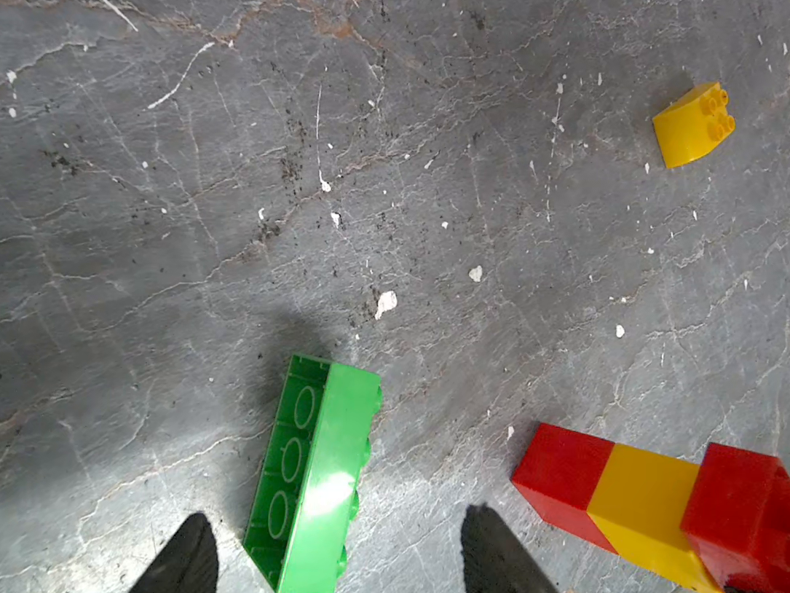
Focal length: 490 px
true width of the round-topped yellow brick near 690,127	5.0 cm
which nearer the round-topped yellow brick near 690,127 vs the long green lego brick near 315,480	the long green lego brick
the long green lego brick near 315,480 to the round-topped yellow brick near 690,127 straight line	29.6 cm
